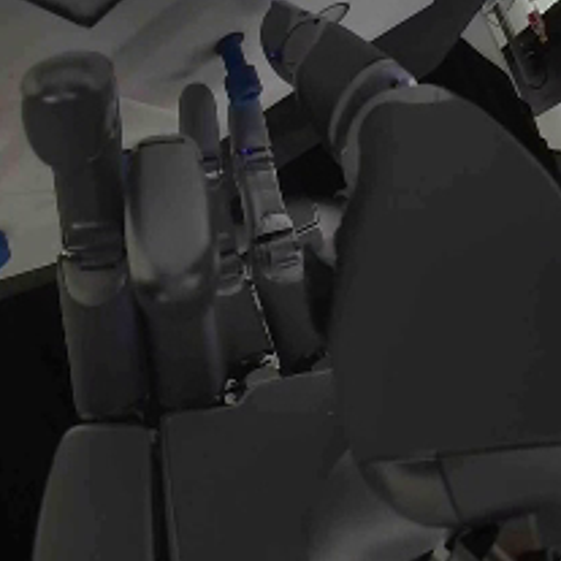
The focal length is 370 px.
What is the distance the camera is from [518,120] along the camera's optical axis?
1.238 m

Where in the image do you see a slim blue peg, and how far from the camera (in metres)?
(234, 77), 0.123 metres

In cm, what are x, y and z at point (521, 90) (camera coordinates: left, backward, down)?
(-114.5, -137.7, -67.6)

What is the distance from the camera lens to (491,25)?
1283mm

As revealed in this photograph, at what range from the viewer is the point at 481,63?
3.985 feet

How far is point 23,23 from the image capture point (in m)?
0.069

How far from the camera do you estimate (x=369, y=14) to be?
173 millimetres

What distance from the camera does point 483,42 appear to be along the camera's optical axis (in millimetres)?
1261

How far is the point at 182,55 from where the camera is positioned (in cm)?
11.7

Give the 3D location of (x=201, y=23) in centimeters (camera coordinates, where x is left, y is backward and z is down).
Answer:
(2.7, -10.3, -6.3)

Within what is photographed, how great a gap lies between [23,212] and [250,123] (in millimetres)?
134

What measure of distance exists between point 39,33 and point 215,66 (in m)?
0.076

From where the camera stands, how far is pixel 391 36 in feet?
0.803
